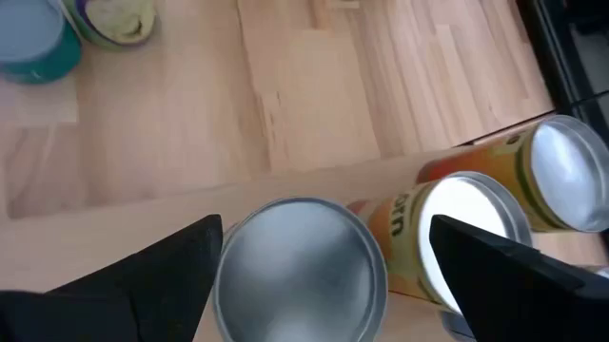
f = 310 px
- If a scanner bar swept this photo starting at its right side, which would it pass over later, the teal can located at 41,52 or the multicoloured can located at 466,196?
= the teal can
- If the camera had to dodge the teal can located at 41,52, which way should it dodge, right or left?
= right
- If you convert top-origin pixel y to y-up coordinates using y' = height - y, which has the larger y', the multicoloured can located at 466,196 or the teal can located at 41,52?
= the teal can
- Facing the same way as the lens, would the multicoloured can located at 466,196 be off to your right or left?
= right
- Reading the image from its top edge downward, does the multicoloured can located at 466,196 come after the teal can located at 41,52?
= yes
